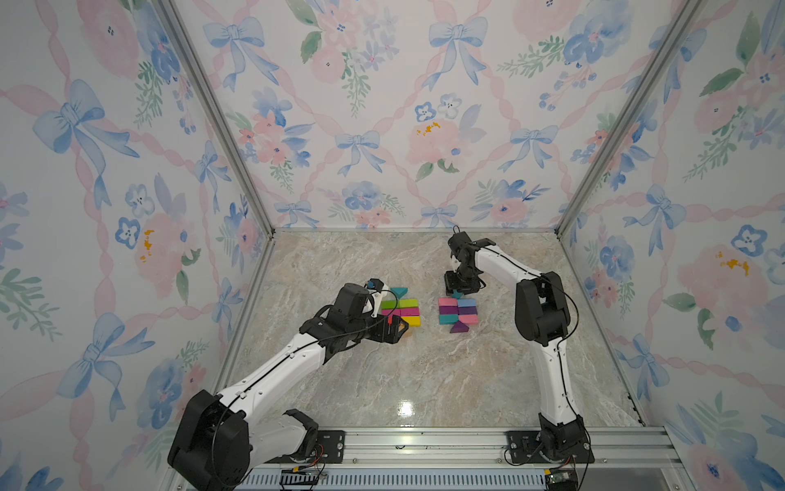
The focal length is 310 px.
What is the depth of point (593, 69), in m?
0.822
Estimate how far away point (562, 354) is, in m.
0.634
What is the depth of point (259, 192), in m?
1.120
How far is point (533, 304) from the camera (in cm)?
61.0
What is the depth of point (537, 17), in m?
0.739
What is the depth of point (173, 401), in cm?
73.9
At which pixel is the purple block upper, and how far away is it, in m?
(444, 309), 0.998 m
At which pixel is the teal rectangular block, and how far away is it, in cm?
(444, 319), 98.6 cm
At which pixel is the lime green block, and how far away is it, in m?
(405, 303), 1.015 m
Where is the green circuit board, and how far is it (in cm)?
(564, 477), 74.4 cm
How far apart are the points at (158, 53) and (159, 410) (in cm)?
82.0
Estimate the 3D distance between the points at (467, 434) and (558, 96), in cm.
96.8
